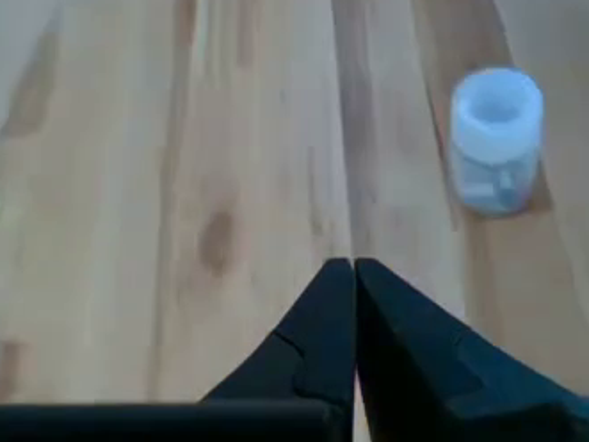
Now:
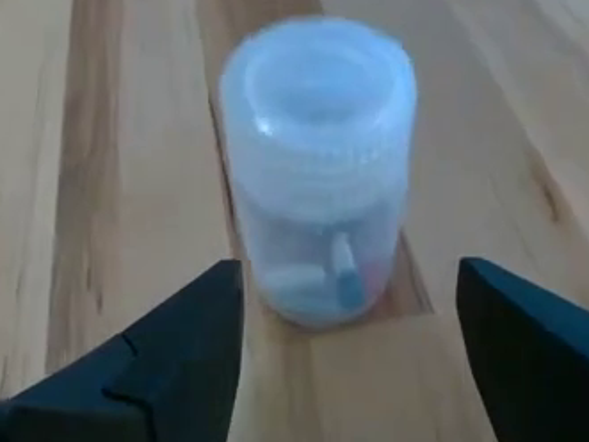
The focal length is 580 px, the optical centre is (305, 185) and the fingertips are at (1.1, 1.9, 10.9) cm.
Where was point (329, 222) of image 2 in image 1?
[497, 163]
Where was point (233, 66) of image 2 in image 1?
[455, 96]
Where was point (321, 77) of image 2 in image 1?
[496, 99]
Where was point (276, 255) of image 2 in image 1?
[470, 177]
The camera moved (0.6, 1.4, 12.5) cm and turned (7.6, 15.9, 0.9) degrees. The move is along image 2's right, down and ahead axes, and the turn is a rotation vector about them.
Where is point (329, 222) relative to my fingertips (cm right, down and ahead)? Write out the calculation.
Same point in image 1: (497, 163)
Lens distortion: small
With the camera's turn undone = (497, 163) rotated by (-7.6, -15.9, -0.9) degrees = (330, 238)
Disparity in y = 238 - 222 = 16 px
Pixels from centre = 238 - 185 = 53 px
Depth = (focal length * move down - pixels from centre * move ahead) / disparity = (580 * 1.4 - 53 * 12.5) / 16 = (812 - 662.5) / 16 = 149.5 / 16 = 9.3 cm
Right of the camera = (x - centre x) * depth / focal length = (329 - 305) * 9.3 / 580 = 0.4 cm
Down from the camera = (y - centre y) * depth / focal length = (222 - 185) * 9.3 / 580 = 0.6 cm
From the fingertips = (right, down, depth) - fingertips = (0.4, 0.6, 9.3) - (1.1, 1.9, 10.9) = (-0.7, -1.3, -1.6) cm
Between the fingers? maybe
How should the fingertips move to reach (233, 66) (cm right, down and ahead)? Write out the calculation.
Same point in image 1: (455, 96)
Lens distortion: small
With the camera's turn undone = (455, 96) rotated by (-7.6, -15.9, -0.9) degrees = (289, 175)
Disparity in y = 175 - 66 = 109 px
Pixels from centre = 175 - 185 = -10 px
Depth = (focal length * move down - pixels from centre * move ahead) / disparity = (580 * 1.4 - (-10) * 12.5) / 109 = (812 - (-125)) / 109 = 937 / 109 = 8.6 cm
Right of the camera = (x - centre x) * depth / focal length = (233 - 305) * 8.6 / 580 = -1.1 cm
Down from the camera = (y - centre y) * depth / focal length = (66 - 185) * 8.6 / 580 = -1.8 cm
From the fingertips = (right, down, depth) - fingertips = (-1.1, -1.8, 8.6) - (1.1, 1.9, 10.9) = (-2.2, -3.7, -2.3) cm
Between the fingers? no
